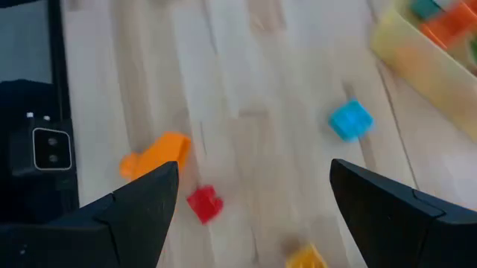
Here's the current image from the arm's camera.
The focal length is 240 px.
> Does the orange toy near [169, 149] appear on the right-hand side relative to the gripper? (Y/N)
N
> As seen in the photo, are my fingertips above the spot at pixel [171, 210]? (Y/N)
Y
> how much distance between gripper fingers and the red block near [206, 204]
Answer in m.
approximately 0.140 m
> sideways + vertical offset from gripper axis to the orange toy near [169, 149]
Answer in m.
left 0.079 m, down 0.045 m
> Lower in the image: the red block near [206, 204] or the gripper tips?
the red block near [206, 204]
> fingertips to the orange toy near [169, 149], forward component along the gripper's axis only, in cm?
approximately 12.7 cm
